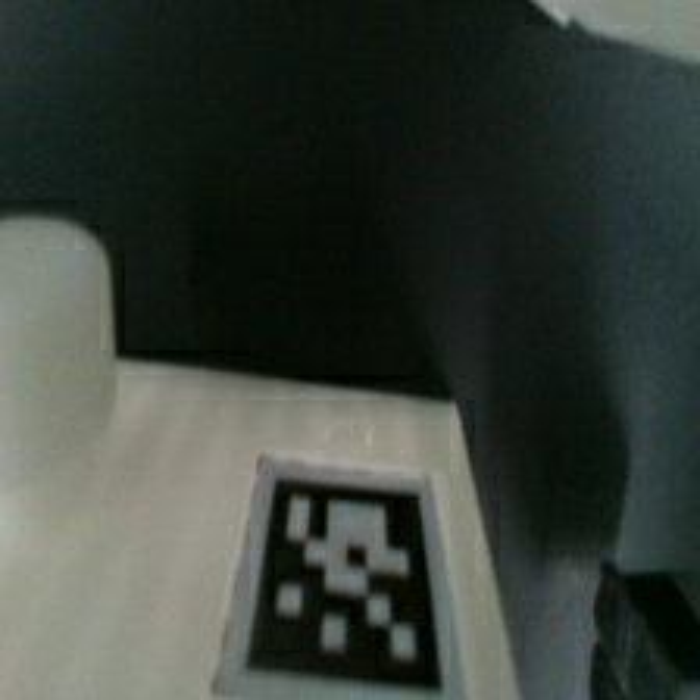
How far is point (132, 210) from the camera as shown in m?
0.077

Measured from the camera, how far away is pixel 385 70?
0.072 meters

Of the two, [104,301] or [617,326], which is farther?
[617,326]

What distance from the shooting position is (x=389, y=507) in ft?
0.216

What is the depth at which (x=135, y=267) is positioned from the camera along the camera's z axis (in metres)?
0.078

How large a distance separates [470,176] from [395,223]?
0.039ft

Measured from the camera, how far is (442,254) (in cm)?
7.8

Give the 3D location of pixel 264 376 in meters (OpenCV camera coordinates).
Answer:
(-0.015, 0.003, 0.083)

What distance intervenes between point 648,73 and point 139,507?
0.078m

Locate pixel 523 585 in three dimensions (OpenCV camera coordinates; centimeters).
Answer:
(3.1, 2.5, 9.1)

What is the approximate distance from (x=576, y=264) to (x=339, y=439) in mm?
40

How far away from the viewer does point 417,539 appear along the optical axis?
0.063 metres

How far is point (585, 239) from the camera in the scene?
7.7cm

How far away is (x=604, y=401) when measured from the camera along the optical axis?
83 mm

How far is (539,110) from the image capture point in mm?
73

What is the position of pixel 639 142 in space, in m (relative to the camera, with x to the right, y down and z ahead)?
(0.042, -0.017, 0.074)

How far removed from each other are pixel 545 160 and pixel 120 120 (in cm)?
6.4

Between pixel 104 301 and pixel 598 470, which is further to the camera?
pixel 598 470

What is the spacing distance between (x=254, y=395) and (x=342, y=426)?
1.5 centimetres

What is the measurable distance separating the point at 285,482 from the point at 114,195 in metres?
0.037

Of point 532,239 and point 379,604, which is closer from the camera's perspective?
point 379,604
